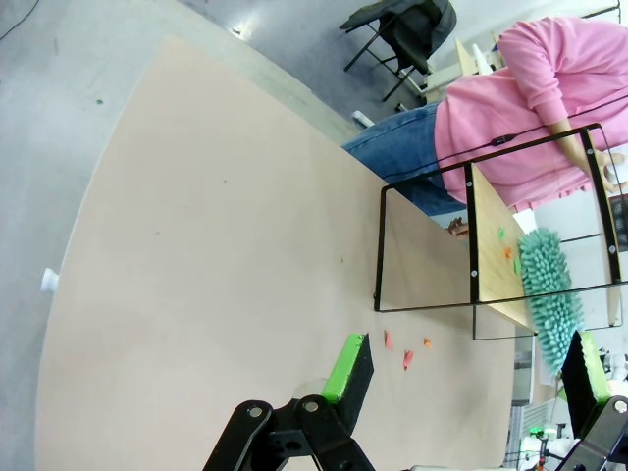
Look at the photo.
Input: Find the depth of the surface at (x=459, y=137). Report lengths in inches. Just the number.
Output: 27.9
